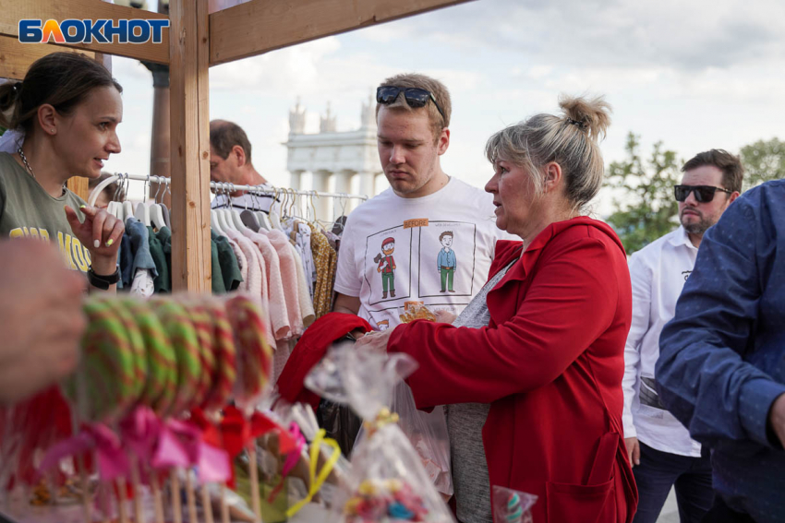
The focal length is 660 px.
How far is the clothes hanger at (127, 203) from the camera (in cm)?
346.7
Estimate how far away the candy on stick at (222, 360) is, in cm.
79.0
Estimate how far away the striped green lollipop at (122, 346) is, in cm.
71.4
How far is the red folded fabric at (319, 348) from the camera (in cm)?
196.6
